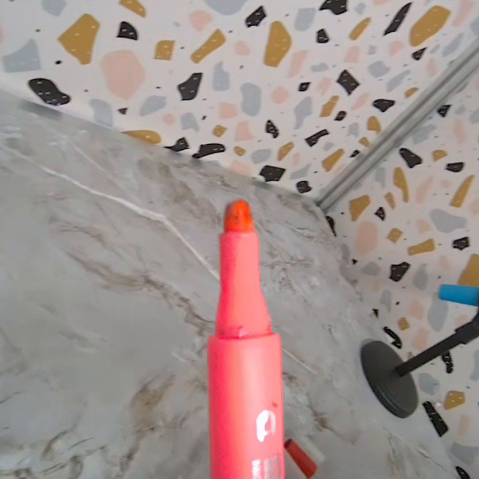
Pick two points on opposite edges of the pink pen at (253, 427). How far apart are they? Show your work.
Physical size ≈ 1.5 cm
Opposite edges: (210, 429), (283, 427)
Apparent size = √((283 − 210)² + (429 − 427)²) = 73 px
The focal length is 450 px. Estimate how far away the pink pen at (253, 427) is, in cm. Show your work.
Distance = focal length × physical size ÷ apparent size = 450 × 1.5 ÷ 73 = 9.2 cm
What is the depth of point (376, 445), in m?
0.583
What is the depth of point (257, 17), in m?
0.559
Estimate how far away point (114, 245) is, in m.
0.465
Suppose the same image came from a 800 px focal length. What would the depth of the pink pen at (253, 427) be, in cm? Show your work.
Distance = focal length × physical size ÷ apparent size = 800 × 1.5 ÷ 73 = 16.4 cm
